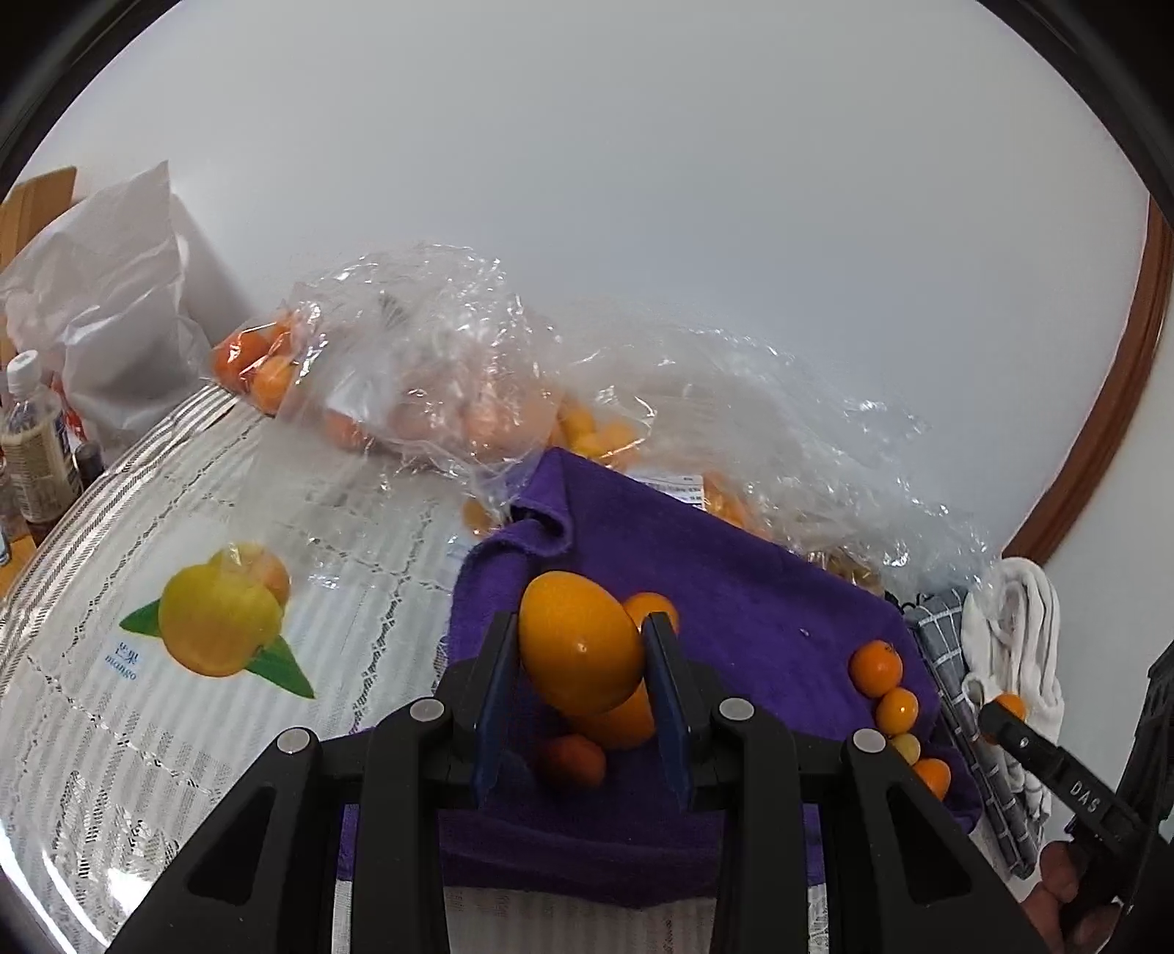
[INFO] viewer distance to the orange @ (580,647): 10.3 cm
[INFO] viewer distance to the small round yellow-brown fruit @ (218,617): 12.9 cm
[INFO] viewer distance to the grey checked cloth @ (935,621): 32.8 cm
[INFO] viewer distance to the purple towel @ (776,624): 27.9 cm
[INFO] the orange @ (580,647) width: 2.9 cm
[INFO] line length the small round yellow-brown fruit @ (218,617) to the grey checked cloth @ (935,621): 52.8 cm
